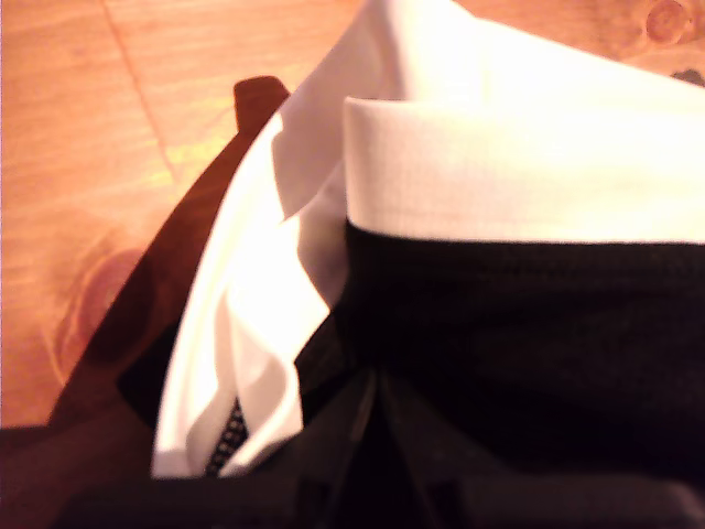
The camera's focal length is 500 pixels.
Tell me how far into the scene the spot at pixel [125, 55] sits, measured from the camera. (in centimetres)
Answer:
Roughly 12.9cm from the viewpoint.
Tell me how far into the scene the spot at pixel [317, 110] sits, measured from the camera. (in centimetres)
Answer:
Roughly 13.0cm from the viewpoint.
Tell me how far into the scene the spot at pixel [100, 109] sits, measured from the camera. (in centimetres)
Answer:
Roughly 12.6cm from the viewpoint.
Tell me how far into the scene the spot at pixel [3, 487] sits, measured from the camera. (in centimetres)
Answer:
Roughly 11.1cm from the viewpoint.
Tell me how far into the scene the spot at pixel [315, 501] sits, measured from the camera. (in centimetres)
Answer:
Roughly 6.6cm from the viewpoint.
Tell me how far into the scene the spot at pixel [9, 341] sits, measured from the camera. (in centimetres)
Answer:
Roughly 11.4cm from the viewpoint.
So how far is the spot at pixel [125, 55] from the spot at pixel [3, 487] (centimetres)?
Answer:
It comes to 10.8cm.
